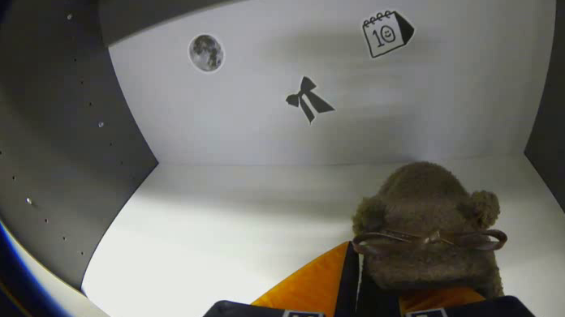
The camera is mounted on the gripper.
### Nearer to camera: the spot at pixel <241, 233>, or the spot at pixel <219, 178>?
spot at pixel <241, 233>

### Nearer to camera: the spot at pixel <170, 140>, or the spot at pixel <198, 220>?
spot at pixel <198, 220>

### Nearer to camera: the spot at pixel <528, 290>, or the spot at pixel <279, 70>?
spot at pixel <528, 290>

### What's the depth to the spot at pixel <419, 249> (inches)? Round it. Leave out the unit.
4

